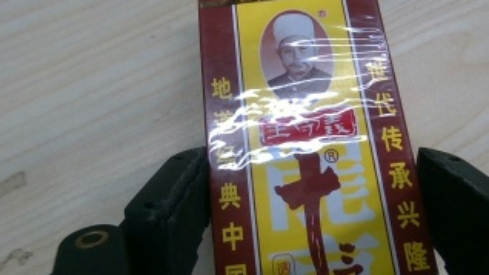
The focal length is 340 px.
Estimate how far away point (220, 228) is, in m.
0.08
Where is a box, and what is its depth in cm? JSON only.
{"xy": [326, 268], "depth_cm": 7.7}
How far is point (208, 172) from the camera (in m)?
0.08
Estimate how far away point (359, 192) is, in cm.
8.1
